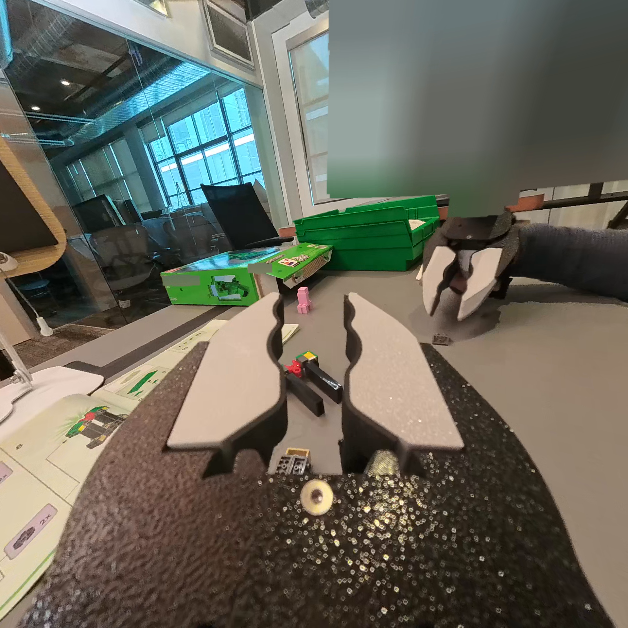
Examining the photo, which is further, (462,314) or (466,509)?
(462,314)

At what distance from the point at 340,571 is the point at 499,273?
1.032 feet

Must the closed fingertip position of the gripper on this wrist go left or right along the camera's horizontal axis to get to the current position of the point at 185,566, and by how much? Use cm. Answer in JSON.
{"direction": "left", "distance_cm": 2.0}

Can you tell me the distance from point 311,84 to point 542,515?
16.095 feet

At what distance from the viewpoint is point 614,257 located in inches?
11.44

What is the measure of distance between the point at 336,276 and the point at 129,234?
337.0cm

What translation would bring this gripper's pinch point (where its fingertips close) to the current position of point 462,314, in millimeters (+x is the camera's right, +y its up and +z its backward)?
(159, -9, -138)

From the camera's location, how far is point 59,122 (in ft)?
12.34

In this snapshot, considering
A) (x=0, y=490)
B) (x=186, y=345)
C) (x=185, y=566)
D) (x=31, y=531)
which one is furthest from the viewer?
(x=186, y=345)

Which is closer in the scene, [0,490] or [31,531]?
[31,531]

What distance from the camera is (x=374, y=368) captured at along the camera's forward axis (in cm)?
8.3

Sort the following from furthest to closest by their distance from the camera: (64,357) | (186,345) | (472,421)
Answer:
1. (64,357)
2. (186,345)
3. (472,421)

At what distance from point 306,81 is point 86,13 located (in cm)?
255.9

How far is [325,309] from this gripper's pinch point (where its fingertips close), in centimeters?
28.8

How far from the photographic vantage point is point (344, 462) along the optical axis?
0.18m

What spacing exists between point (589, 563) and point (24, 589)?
282 millimetres

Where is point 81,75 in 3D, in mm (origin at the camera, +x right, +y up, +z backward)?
(-2898, 2980, -3290)

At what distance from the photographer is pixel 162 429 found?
0.214 feet

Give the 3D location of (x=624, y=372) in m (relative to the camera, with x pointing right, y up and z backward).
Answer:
(0.248, -0.047, -0.211)

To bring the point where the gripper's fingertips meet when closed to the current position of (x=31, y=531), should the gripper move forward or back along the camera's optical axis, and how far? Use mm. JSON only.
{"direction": "forward", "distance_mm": 24}

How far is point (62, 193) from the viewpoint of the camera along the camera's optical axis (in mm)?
2802

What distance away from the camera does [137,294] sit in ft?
9.47

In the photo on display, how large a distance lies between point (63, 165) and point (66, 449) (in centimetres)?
574.0

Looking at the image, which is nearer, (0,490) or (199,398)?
(199,398)

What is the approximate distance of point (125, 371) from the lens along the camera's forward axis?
354 millimetres

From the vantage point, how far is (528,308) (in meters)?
0.33

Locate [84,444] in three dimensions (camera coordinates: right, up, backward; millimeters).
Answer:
(-189, -108, -216)
